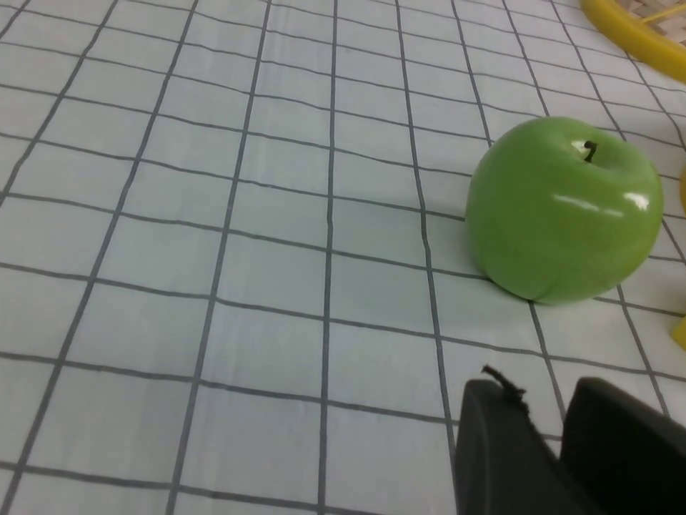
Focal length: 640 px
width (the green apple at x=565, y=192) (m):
0.08
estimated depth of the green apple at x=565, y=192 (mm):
259
